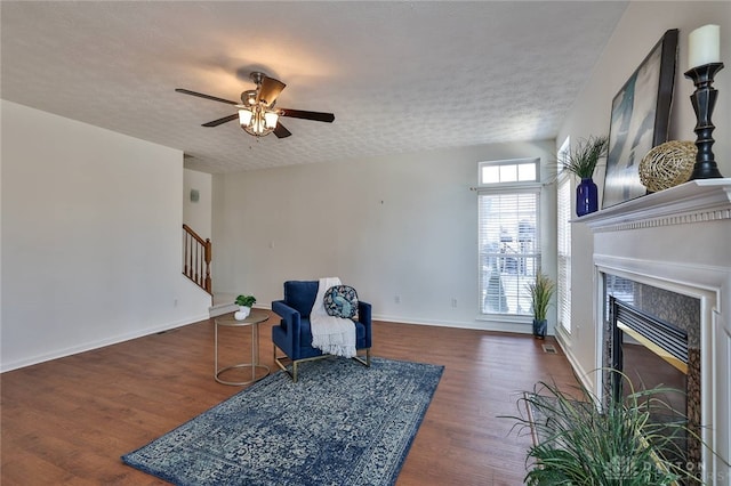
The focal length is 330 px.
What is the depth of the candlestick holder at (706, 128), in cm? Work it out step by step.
Edges: (703, 64), (709, 179)
True span ~ 38.7 cm
Apparent span = sqrt((709 - 703)**2 + (179 - 64)**2) = 115 px
Depth = focal length * true span / apparent span = 330 * 38.7 / 115 = 111.1 cm
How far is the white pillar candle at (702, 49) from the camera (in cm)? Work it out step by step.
Edges: (704, 25), (704, 65)
True span ~ 13.2 cm
Apparent span = 65 - 25 = 40 px
Depth = focal length * true span / apparent span = 330 * 13.2 / 40 = 108.9 cm
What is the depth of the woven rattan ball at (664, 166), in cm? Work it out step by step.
Edges: (638, 166), (694, 166)
True span ~ 21.0 cm
Apparent span = 694 - 638 = 56 px
Depth = focal length * true span / apparent span = 330 * 21.0 / 56 = 123.8 cm
